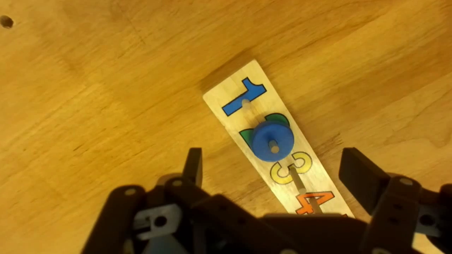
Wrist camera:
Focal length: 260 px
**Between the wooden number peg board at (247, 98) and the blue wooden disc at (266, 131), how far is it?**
3.2 cm

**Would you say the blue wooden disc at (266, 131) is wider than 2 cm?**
Yes

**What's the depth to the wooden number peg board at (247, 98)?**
21.8 cm

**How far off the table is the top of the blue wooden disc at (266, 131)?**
1.7 cm

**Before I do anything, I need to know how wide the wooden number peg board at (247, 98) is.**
5.3 cm

